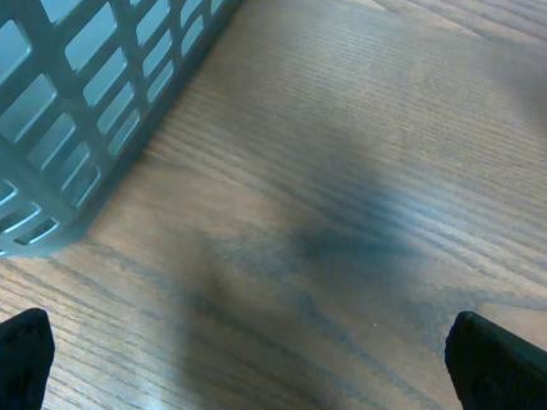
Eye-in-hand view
**how far is the grey basket at [35, 24] in front of gripper along the direction its pointing
Answer in millimetres.**
55 mm in the pointing direction.

**Operator question: is the grey basket at [35, 24] on the right of the gripper?**
No.

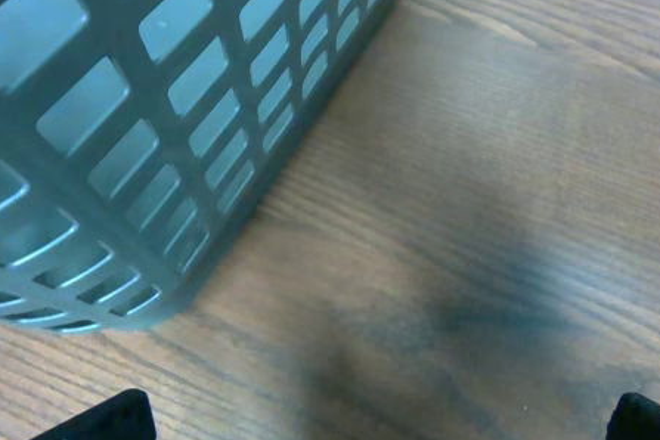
**how far is the grey basket at [170, 124] in front of gripper along the direction its pointing
Answer in millimetres.**
72 mm in the pointing direction.

**Operator question: is the grey basket at [170, 124] on the right of the gripper?**
No.

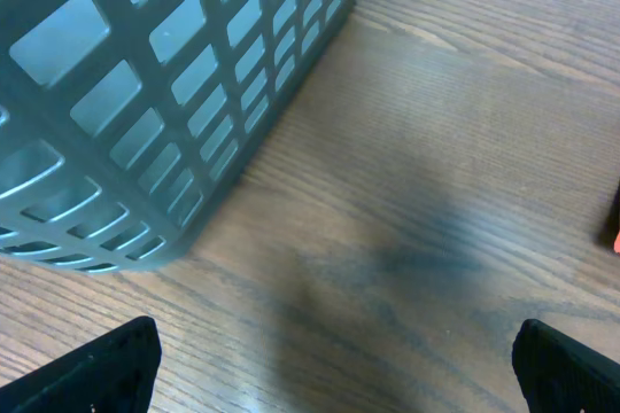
**how far is the grey basket at [91, 202] in front of gripper along the direction its pointing
Answer in millimetres.**
46 mm in the pointing direction.

**Operator question: is the grey basket at [91, 202] on the right of the gripper?**
No.

